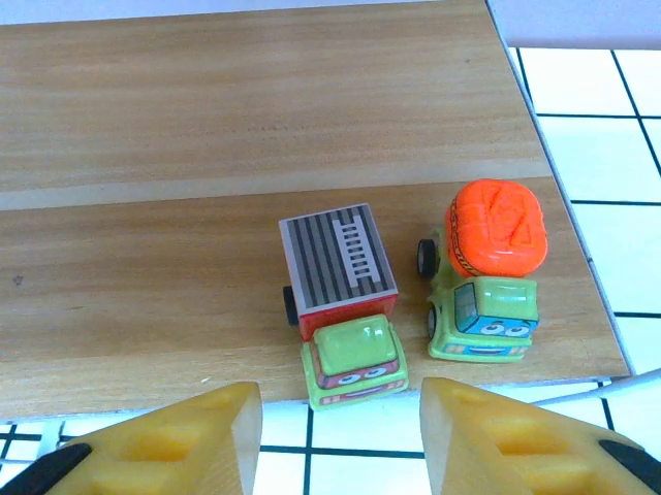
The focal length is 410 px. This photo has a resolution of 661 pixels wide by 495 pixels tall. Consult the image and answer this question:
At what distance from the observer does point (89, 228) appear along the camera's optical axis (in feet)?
0.513

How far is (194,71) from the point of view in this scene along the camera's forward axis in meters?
0.194

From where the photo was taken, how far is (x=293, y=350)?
0.133m

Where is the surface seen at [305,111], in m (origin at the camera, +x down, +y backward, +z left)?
(-0.062, -0.182, 0.011)

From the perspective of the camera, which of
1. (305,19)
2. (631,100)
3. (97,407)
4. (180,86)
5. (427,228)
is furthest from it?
(631,100)

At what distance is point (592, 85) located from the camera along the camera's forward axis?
409 mm

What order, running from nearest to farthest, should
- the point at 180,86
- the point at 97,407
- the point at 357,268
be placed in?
the point at 357,268, the point at 97,407, the point at 180,86

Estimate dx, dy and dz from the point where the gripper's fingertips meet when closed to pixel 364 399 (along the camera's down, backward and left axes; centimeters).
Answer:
(1.0, -3.0, -0.8)

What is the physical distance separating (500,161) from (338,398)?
0.382 ft

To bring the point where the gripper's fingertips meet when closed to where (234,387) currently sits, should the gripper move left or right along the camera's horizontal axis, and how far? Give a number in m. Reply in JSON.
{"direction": "left", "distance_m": 0.022}

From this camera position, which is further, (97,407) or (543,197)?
(543,197)

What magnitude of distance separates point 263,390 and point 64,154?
0.133 m

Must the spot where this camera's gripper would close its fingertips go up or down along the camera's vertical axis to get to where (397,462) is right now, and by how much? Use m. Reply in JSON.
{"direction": "down", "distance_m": 0.102}

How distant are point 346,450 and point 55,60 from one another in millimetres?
276

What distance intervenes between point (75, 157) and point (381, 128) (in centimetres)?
13.1

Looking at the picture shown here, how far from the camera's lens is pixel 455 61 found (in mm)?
195

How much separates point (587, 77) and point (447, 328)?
42.4 cm

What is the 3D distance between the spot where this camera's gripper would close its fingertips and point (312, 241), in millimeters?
41

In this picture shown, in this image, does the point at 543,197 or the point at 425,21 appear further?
the point at 425,21

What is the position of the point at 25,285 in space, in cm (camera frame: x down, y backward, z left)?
(1.2, -14.6, 11.0)

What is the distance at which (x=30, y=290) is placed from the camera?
0.145 meters

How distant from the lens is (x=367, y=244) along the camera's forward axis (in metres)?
0.110

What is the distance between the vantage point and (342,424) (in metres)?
0.272

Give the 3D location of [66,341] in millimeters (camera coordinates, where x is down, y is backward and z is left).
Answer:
(30, -136, 89)

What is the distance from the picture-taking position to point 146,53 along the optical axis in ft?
0.659

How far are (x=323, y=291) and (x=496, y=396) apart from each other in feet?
0.152

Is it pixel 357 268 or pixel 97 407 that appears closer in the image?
pixel 357 268
